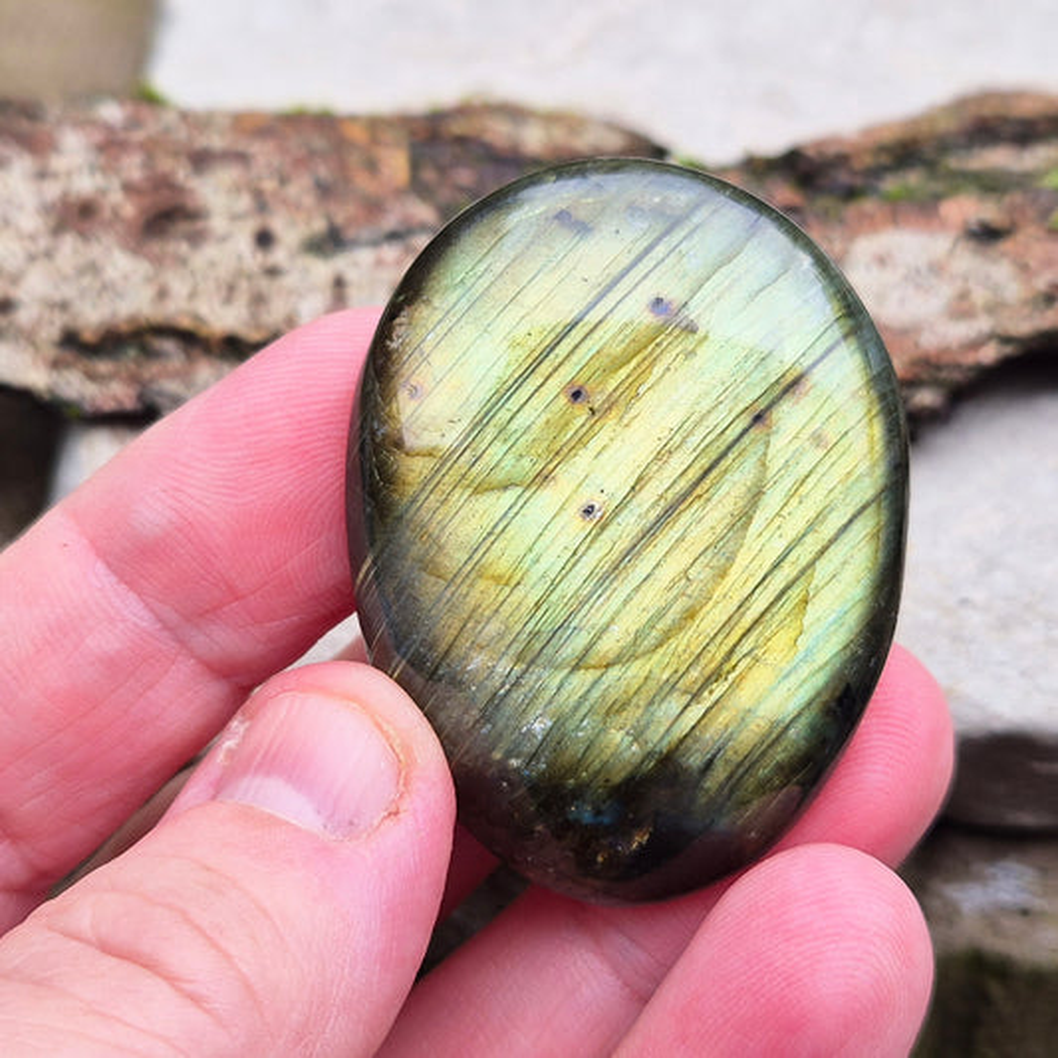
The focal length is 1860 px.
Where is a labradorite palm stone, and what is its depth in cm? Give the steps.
Pixel: (630, 519)
Edges: (612, 161), (648, 894)
Apparent size = √((648 - 612)² + (894 - 161)²) = 734 px
True size ≈ 5.9 cm
Depth = focal length · true size / apparent size = 1860 · 5.9 / 734 = 15.0 cm
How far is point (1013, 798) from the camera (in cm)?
19.1
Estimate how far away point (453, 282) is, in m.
0.15
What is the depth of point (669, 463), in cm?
15.0
